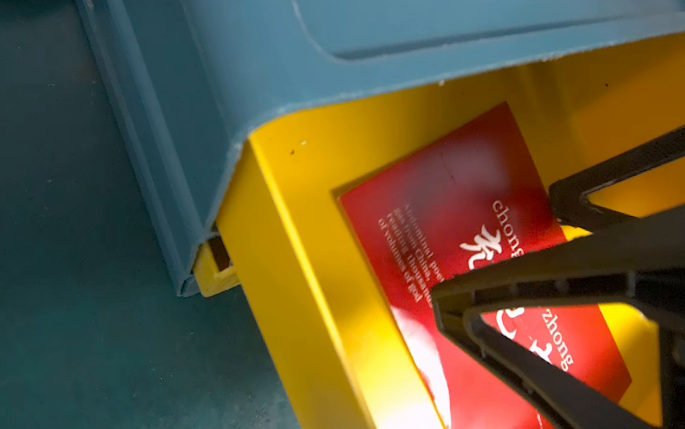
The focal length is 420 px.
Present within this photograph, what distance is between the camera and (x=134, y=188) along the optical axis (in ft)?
0.863

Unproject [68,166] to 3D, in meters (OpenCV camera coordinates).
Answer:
(-0.151, -0.025, 0.254)

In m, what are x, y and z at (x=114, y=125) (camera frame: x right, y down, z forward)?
(-0.133, -0.049, 0.267)

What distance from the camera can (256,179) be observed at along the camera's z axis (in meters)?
0.089

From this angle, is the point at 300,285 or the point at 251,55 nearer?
the point at 251,55

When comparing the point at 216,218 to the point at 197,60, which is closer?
the point at 197,60

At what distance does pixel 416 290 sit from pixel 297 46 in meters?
0.109

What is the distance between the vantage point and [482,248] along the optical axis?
175 mm

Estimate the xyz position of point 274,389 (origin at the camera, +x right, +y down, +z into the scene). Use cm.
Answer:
(-4.0, 10.0, 26.1)

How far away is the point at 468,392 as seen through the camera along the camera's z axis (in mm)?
165

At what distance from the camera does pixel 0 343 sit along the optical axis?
22.3 centimetres

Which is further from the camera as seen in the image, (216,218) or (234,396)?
(234,396)

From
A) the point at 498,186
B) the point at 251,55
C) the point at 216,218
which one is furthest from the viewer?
the point at 498,186

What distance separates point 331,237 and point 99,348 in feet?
0.541

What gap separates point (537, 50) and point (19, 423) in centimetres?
26.8

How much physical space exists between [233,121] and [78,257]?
21.7 centimetres

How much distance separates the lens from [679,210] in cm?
9.0

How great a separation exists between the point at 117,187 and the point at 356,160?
0.169 meters

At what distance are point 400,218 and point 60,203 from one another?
0.196 m

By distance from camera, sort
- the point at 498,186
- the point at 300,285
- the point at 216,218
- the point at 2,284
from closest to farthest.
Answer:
the point at 300,285
the point at 216,218
the point at 498,186
the point at 2,284

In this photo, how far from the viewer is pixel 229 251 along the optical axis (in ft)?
0.369

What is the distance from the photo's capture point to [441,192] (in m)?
0.171

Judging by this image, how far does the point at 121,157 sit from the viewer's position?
26.4 cm
